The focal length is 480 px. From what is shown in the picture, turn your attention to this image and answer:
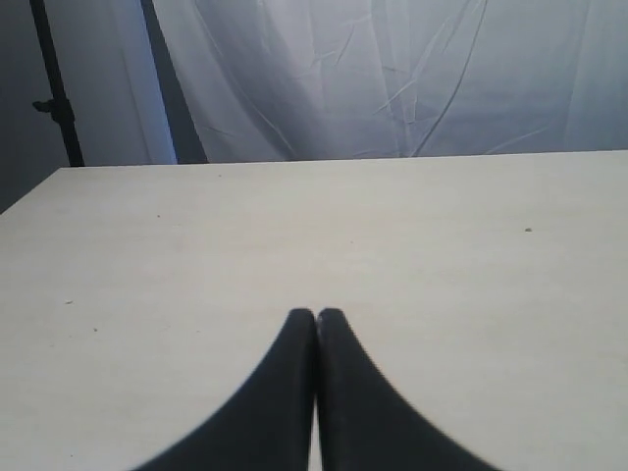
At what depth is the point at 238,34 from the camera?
2.570 feet

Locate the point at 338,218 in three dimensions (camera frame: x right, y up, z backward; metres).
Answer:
(0.029, -0.005, -0.538)

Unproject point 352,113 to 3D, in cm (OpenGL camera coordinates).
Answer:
(6.8, 16.8, -80.8)

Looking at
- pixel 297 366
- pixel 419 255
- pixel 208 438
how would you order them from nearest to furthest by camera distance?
pixel 208 438 → pixel 297 366 → pixel 419 255

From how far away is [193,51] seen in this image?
2.706ft

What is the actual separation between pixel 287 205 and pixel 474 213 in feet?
0.696

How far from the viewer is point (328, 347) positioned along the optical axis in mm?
94

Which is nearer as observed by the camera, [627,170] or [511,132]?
[627,170]

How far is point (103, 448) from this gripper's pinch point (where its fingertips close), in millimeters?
255

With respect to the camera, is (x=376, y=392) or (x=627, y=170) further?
(x=627, y=170)

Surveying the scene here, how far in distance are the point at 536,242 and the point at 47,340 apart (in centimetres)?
44.7

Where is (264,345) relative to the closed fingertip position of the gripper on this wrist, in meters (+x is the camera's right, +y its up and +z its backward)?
(-0.039, -0.070, -0.253)

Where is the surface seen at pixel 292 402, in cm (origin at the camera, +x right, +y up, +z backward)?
(-0.3, -2.9, -7.6)

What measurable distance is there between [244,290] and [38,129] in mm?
633

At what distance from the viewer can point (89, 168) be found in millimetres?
702

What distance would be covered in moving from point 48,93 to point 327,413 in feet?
2.951

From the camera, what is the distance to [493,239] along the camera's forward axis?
1.593 ft

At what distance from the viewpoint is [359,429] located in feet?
0.224

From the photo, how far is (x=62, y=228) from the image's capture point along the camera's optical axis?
55.3 cm

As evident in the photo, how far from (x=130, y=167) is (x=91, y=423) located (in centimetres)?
44.2

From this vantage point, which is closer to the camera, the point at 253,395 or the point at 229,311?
the point at 253,395

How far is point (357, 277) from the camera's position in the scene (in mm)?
442

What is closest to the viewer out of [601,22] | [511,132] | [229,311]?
[229,311]

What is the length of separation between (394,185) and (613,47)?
1.346 feet

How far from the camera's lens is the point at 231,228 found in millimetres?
533

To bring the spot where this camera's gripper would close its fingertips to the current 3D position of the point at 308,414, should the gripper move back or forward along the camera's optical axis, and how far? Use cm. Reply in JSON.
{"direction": "back", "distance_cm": 4.4}

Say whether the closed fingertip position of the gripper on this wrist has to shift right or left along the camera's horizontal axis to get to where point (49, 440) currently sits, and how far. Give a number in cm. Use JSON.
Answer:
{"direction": "left", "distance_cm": 17.0}
